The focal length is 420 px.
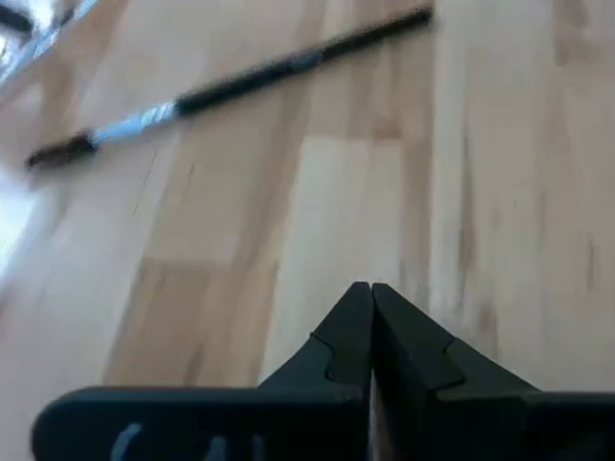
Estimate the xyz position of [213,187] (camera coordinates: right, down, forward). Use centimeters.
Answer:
(-3.0, -1.4, 13.8)

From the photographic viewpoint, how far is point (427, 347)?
7.0cm

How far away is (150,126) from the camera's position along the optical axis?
0.501ft

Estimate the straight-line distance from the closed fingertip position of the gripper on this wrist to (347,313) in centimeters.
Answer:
2.6

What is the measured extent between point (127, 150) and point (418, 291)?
11.0 centimetres

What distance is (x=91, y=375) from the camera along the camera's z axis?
4.63 inches

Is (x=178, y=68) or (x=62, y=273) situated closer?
(x=62, y=273)

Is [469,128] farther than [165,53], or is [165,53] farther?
[165,53]

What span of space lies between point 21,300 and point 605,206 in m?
0.178

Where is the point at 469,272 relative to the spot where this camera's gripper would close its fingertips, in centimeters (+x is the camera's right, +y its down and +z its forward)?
(2.8, -0.8, 0.6)

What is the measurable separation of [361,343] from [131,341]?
3.06 inches

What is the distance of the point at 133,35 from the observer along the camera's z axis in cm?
17.5

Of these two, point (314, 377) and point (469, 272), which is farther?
point (469, 272)

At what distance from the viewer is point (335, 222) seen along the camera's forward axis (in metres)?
0.127

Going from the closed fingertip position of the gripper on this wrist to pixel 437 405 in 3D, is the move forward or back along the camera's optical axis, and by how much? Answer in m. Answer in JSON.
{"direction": "back", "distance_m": 0.051}

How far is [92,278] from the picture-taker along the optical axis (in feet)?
0.427

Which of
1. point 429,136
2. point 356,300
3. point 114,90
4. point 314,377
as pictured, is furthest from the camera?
point 114,90

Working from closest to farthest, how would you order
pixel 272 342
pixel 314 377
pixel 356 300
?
pixel 314 377
pixel 356 300
pixel 272 342

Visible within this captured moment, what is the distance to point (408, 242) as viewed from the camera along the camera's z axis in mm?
121

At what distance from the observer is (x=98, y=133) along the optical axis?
5.98 inches

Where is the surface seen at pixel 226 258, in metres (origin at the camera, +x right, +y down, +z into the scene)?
(-0.024, 0.008, 0.127)

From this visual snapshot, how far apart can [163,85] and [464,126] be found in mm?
112

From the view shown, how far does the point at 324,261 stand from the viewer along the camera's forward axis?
4.80 inches

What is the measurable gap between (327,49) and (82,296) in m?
0.118

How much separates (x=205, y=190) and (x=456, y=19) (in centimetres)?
11.4

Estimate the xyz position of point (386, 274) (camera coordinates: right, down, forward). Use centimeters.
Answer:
(2.3, 1.3, 11.8)

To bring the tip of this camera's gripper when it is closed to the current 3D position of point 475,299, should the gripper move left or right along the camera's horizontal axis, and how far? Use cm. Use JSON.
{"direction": "right", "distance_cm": 2.8}
